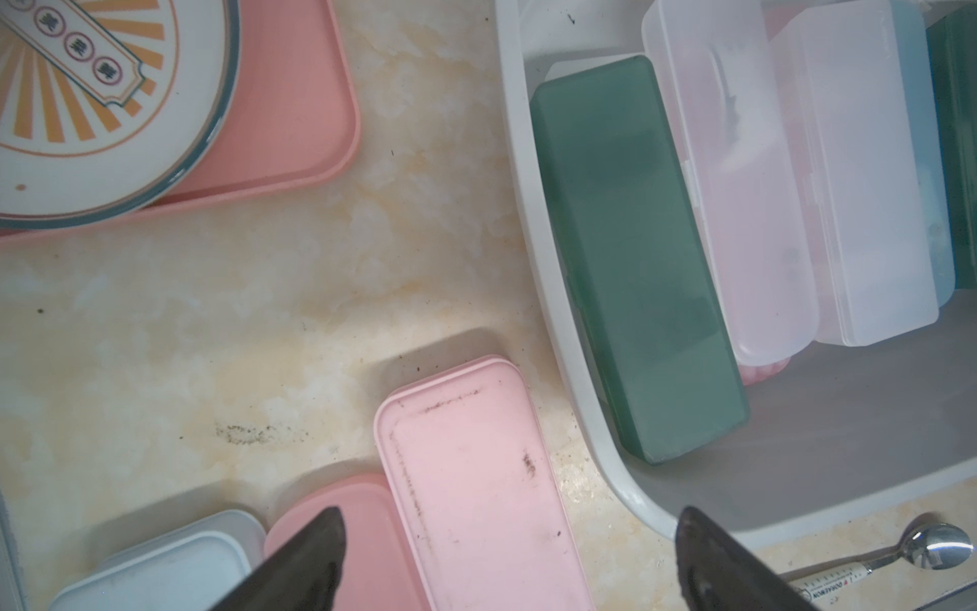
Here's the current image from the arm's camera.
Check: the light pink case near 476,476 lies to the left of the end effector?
yes
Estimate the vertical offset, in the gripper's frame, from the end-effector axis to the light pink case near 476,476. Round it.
down: 7 centimetres
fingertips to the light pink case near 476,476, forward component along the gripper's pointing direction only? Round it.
7 centimetres
